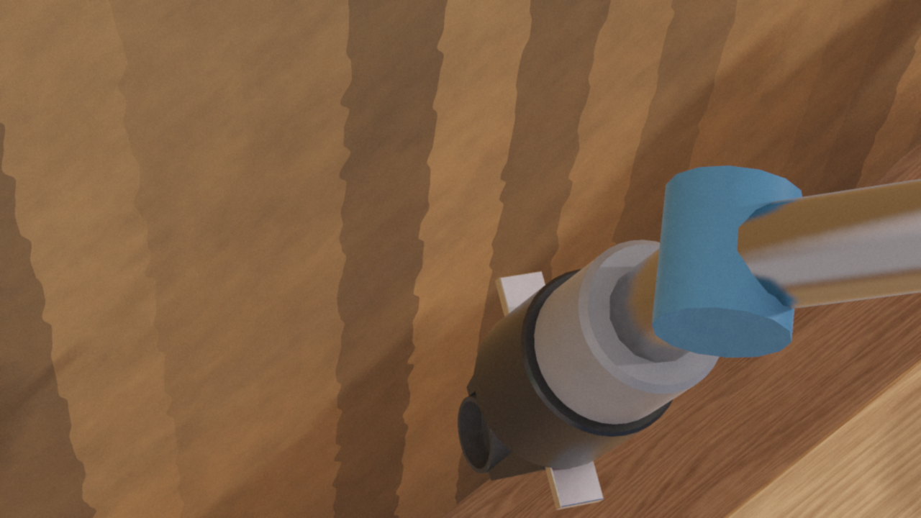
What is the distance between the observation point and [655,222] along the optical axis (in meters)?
2.020

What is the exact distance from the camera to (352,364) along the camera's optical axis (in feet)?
5.848

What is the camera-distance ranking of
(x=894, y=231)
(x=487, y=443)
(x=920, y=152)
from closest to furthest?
(x=894, y=231) → (x=487, y=443) → (x=920, y=152)

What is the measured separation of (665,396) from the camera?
4.188ft

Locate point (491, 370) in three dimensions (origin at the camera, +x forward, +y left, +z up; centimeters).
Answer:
(134.4, -1.4, -5.0)

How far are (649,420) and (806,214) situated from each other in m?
0.179

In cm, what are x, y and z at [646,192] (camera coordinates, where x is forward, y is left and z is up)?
(193.9, -12.0, 4.3)

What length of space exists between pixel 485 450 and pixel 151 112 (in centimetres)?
29.0

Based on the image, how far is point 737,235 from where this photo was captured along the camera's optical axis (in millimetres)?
1192

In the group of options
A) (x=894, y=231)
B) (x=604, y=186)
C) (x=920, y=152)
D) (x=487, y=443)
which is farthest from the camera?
(x=920, y=152)

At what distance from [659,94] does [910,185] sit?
627mm

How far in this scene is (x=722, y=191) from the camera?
3.935 ft

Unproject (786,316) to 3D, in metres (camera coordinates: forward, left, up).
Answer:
(1.195, -0.129, -0.023)

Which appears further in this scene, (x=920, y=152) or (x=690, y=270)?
(x=920, y=152)

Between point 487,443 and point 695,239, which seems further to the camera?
point 487,443

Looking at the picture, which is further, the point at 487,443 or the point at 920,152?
the point at 920,152

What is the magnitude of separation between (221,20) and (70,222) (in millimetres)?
124

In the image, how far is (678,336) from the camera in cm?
121.6

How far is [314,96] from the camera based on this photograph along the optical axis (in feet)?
4.522

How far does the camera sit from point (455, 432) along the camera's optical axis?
210.4 centimetres

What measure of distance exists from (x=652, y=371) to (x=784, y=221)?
0.118 meters

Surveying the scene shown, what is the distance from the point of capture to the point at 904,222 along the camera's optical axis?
45.12 inches
